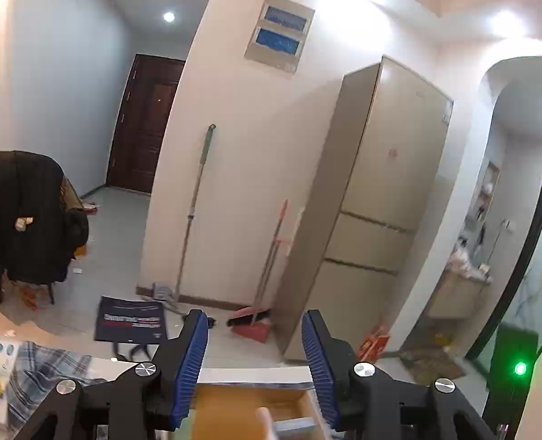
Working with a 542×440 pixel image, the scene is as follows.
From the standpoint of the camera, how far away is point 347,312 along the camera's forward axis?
1491 millimetres

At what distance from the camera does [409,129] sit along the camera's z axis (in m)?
1.227

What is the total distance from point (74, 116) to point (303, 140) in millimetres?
2428

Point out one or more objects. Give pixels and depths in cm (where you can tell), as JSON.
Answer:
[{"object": "green light", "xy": [518, 369]}, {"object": "amber-brown case", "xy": [222, 437], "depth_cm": 29.9}, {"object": "cardboard box", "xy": [302, 394], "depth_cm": 40.9}]

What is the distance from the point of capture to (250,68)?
1.469m

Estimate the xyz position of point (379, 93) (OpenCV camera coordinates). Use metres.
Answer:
(0.520, -0.611, 1.155)

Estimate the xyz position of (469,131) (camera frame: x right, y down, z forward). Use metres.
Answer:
(1.283, -0.601, 1.386)

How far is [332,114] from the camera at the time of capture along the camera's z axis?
163.9 centimetres

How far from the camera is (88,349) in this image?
108.7 centimetres

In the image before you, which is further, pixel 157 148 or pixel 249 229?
pixel 157 148

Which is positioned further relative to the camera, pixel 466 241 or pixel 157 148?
pixel 157 148

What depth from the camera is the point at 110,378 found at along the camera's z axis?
13.34 inches

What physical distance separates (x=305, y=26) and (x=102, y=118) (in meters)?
2.933

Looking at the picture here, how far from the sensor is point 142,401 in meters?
0.056

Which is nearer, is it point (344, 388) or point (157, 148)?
point (344, 388)

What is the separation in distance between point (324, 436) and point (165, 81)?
4.384 metres

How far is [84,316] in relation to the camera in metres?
1.283

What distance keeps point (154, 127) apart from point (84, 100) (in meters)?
1.414
